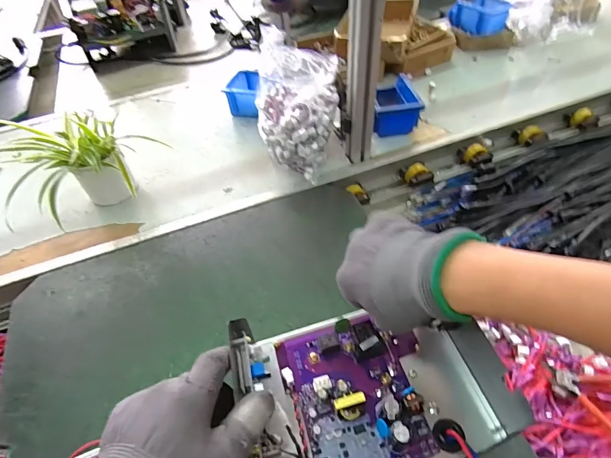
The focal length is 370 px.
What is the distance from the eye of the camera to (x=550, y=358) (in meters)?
0.519

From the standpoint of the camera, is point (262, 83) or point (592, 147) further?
point (592, 147)

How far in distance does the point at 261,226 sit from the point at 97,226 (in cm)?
30.7

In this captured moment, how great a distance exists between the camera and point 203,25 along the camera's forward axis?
4.177ft

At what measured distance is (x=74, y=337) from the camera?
1.783 feet

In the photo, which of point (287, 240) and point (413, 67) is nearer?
point (287, 240)

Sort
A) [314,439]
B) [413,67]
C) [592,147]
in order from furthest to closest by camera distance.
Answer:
1. [413,67]
2. [592,147]
3. [314,439]

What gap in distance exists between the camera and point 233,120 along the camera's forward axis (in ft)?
2.908

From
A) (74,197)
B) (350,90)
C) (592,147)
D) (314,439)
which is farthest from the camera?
(592,147)

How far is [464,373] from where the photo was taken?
343 mm

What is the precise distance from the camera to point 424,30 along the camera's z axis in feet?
3.308

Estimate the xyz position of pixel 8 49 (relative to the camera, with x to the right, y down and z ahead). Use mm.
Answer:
(-1029, -622, 1271)

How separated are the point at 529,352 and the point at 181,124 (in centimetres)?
82.1

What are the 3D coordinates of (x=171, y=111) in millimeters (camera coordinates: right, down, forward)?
(-334, -294, 916)

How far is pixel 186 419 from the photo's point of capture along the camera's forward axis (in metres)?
0.234

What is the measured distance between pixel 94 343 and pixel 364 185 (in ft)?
1.783

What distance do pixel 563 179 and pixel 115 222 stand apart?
88.2 cm

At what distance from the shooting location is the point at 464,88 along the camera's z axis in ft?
2.912

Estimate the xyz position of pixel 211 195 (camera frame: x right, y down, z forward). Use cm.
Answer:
(-18.1, -6.4, 70.6)

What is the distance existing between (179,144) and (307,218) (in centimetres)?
34.9

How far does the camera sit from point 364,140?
0.711m

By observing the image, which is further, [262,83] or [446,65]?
[446,65]

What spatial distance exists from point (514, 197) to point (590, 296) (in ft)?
1.965
